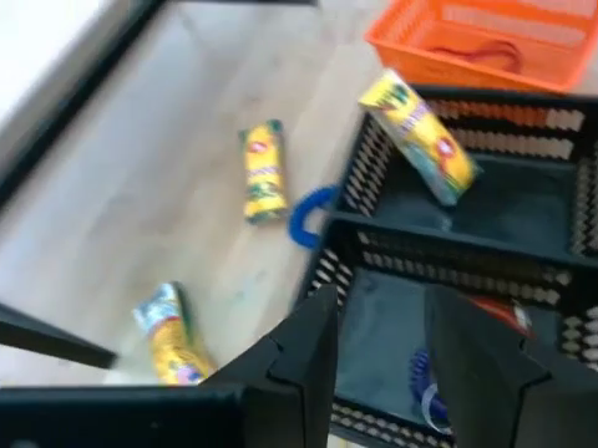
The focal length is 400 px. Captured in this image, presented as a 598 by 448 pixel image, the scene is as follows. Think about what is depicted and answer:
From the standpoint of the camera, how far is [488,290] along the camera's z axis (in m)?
0.231

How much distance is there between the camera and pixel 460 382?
0.254 feet

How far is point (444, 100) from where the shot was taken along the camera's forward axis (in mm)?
265

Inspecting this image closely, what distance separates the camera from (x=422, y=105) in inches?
10.15

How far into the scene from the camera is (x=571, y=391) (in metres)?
0.049

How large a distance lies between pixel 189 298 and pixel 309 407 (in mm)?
257

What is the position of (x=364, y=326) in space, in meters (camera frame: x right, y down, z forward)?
(0.042, 0.065, 0.253)

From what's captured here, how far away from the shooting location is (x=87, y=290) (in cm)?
34.1

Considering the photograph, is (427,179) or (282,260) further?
(282,260)

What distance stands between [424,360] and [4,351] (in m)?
0.320

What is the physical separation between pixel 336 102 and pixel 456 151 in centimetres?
13.8

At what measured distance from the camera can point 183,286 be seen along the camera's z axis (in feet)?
1.032

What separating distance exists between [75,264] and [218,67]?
0.776ft

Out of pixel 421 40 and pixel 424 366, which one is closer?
pixel 424 366

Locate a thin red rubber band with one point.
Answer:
(484,54)

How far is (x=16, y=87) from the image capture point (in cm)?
22.7

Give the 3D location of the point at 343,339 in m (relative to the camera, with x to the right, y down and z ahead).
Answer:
(0.029, 0.073, 0.254)
